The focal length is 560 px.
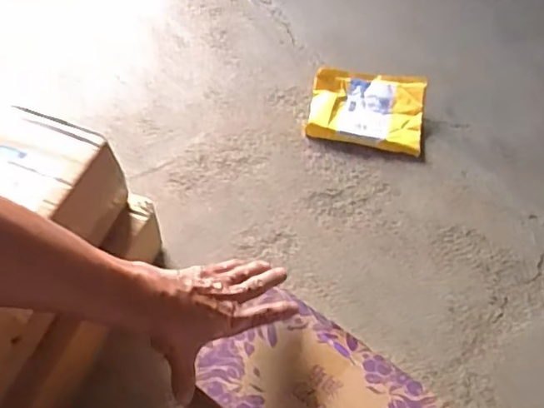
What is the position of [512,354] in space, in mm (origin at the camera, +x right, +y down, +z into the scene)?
(285, 178, 662)

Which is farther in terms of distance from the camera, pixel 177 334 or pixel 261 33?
pixel 261 33

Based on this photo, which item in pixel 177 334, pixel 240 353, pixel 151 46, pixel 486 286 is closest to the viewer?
pixel 177 334

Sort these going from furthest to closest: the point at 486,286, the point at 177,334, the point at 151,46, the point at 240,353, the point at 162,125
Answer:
the point at 151,46 > the point at 162,125 > the point at 486,286 > the point at 240,353 > the point at 177,334

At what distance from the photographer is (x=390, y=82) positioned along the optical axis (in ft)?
2.928

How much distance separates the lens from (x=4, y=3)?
103.7 cm

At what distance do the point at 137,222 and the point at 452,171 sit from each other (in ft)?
1.513

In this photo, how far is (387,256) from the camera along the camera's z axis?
738mm

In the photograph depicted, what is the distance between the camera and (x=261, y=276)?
0.599m

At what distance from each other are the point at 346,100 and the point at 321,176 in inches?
5.85

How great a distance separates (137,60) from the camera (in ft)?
3.097

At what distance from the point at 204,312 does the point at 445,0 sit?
780mm

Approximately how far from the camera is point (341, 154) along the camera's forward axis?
0.833 meters

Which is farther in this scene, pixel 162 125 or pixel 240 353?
pixel 162 125

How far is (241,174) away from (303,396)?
344mm

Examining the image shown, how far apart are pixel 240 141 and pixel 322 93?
159 mm

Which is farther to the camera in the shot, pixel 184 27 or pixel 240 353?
pixel 184 27

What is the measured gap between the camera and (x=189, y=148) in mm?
831

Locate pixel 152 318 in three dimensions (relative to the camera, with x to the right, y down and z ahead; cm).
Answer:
(-9.8, 9.4, 45.9)

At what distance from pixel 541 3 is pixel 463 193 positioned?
0.473m

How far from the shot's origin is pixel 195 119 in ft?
2.835

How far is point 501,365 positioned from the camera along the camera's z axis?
65.4 centimetres

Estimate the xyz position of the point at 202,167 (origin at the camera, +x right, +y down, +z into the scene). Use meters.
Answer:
(-0.101, -0.053, 0.815)
